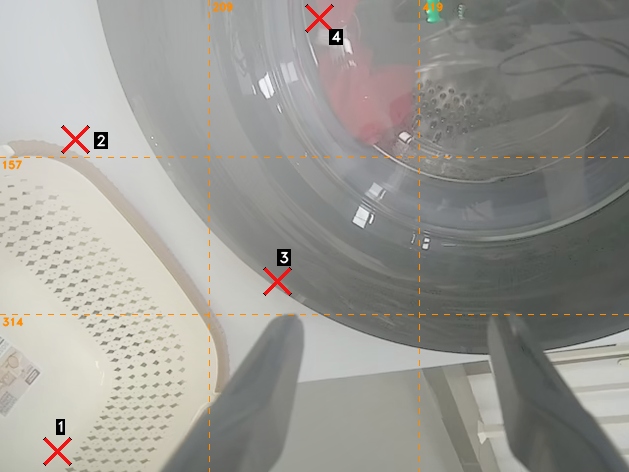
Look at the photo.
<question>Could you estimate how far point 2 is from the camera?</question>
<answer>About 44.4 centimetres.</answer>
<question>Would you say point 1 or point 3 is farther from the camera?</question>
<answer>Point 1.</answer>
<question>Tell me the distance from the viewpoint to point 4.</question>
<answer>About 38.3 centimetres.</answer>
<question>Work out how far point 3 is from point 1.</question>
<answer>About 27.7 centimetres.</answer>
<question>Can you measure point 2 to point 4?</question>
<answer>About 23.2 centimetres.</answer>
